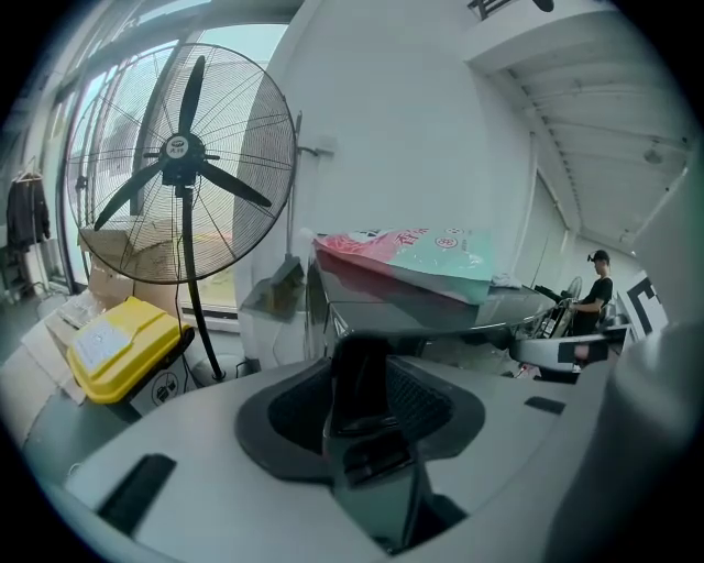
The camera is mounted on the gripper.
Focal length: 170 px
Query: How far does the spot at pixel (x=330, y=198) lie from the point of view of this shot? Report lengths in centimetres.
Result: About 72.5 cm.
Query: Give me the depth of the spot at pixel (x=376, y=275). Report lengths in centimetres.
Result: About 19.7 cm.
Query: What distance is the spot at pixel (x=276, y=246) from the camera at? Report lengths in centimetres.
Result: About 70.9 cm.
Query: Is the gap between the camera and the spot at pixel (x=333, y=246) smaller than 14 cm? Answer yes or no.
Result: No.
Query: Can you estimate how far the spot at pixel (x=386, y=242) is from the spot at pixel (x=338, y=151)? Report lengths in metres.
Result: About 0.718 m.
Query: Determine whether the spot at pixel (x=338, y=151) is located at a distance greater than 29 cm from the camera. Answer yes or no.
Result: Yes.
